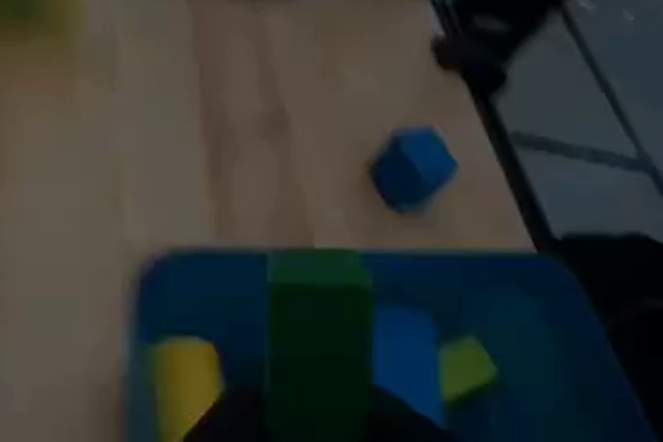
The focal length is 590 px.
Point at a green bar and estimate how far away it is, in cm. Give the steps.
Location: (315, 322)
Edge pixels: (268, 439), (359, 441)
Size in pixels = √((359 − 268)² + (441 − 439)²) = 91 px
Physical size ≈ 1.3 cm
Depth = focal length × physical size / size in pixels = 590 × 1.3 / 91 = 8.4 cm
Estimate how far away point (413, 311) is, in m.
0.228
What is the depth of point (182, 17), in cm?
34.0
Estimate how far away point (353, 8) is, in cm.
40.5
